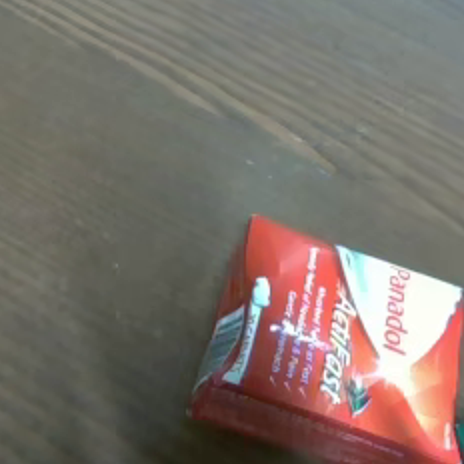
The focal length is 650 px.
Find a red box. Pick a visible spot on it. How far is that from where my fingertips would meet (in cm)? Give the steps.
Where the fingertips would meet: pixel (242, 451), depth ≈ 9.5 cm
Red box: pixel (331, 357), depth ≈ 20.9 cm
Forward = object depth - fingertip depth = 20.9 - 9.5 = 11.4 cm
Right of the fingertips ≈ 2.7 cm
Down from the fingertips ≈ 1.0 cm
Straight-line distance = √(forward² + right² + down²) = √(11.4² + 2.7² + 1.0²) = 11.8 cm
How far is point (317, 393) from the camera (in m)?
0.20
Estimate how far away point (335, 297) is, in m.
0.22
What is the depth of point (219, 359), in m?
0.21
